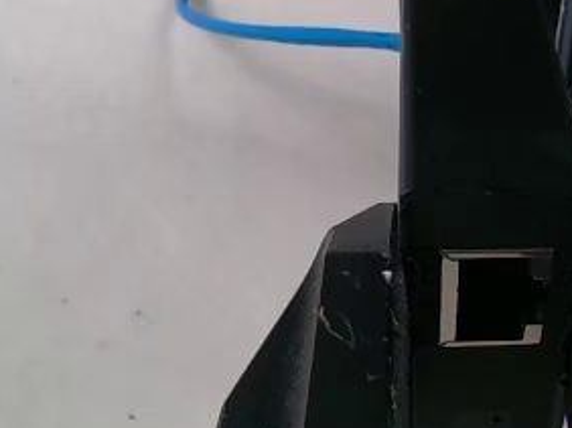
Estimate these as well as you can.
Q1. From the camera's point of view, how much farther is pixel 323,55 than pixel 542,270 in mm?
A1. 256 millimetres.

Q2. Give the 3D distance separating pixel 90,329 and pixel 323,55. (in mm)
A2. 159 millimetres.

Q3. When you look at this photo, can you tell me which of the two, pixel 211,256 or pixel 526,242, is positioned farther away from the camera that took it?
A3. Pixel 211,256.

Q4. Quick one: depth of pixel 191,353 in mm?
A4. 233 millimetres.

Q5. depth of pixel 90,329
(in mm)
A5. 232 millimetres.

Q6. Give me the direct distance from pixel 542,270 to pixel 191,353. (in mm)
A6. 165 millimetres.

